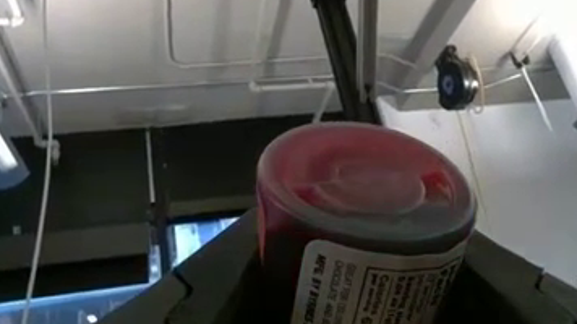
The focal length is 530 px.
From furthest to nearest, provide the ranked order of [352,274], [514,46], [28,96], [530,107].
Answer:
[530,107], [514,46], [28,96], [352,274]

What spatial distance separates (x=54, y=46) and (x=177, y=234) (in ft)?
4.270

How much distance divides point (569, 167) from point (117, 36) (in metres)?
2.912

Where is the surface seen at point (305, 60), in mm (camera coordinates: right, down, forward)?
(101, -599, 3079)

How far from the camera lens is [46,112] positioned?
3.094 metres

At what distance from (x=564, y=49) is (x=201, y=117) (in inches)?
93.52

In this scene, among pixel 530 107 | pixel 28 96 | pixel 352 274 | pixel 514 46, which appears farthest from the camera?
pixel 530 107

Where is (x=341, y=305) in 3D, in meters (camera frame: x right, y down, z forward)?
(0.007, 0.020, 0.073)

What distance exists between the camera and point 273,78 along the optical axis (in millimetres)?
3191

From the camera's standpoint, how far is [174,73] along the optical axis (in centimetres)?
297.0

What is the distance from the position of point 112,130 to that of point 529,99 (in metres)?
2.857

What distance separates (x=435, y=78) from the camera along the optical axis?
3.423 meters

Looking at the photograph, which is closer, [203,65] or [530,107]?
[203,65]

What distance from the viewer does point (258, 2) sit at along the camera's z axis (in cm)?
254.2

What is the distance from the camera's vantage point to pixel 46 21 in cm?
243.2

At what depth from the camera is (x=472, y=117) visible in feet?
11.543

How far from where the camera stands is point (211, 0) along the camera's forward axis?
2490mm

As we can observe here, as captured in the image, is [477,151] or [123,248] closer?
[123,248]

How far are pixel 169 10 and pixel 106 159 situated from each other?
4.158 feet

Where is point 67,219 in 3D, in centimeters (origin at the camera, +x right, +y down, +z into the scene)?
(-131.6, 34.0, 315.1)

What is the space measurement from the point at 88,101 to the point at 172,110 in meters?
0.505

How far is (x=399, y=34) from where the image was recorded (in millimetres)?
3025

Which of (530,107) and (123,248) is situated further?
(530,107)
